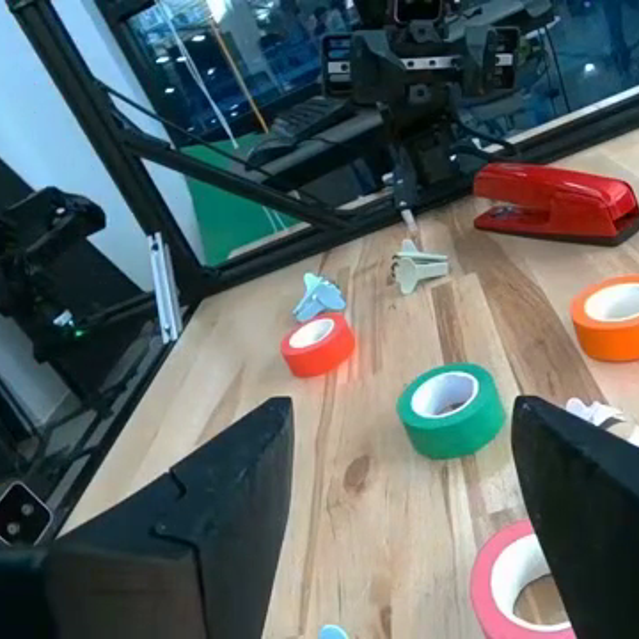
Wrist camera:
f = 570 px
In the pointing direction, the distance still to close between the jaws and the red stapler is forty-one centimetres.
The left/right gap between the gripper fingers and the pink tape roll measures five centimetres to the right.
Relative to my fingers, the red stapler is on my right.
